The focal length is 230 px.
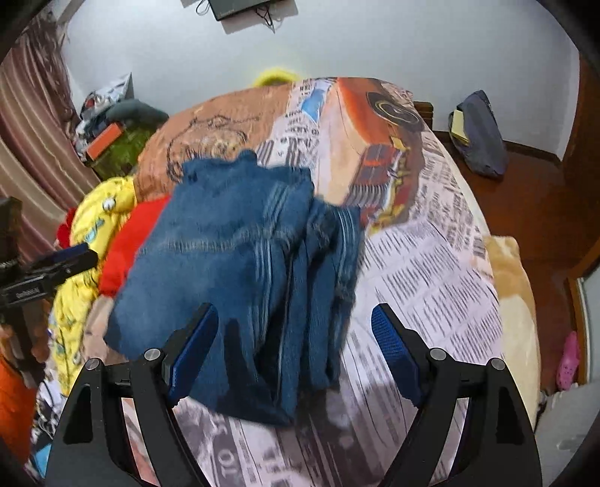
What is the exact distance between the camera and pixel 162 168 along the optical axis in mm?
497

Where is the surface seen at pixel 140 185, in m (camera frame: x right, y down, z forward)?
(-0.401, -0.166, 0.498)

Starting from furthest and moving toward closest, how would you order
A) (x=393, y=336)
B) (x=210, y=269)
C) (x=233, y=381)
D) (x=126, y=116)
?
(x=126, y=116)
(x=210, y=269)
(x=233, y=381)
(x=393, y=336)

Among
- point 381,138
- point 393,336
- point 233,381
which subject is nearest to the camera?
point 393,336

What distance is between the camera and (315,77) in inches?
39.62

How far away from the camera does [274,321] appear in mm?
154

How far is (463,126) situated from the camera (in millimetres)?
832

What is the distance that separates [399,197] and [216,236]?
248 mm

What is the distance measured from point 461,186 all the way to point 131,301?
462 mm

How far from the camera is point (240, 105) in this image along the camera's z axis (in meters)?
0.536

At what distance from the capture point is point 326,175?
0.365m

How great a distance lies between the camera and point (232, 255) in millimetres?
185

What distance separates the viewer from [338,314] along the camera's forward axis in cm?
18.7

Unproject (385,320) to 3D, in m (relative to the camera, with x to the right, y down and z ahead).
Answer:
(0.042, 0.033, 0.095)

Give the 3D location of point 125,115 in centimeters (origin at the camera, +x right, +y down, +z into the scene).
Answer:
(-109.4, -87.0, 102.6)

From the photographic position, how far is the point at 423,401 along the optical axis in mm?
54

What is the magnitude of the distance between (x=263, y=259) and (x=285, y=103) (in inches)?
19.48

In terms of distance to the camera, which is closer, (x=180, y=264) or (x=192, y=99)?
(x=180, y=264)

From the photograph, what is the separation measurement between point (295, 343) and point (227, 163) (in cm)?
20.5

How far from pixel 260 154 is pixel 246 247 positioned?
0.268 m

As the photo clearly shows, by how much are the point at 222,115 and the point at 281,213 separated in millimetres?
512

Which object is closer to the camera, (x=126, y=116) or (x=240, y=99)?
(x=240, y=99)
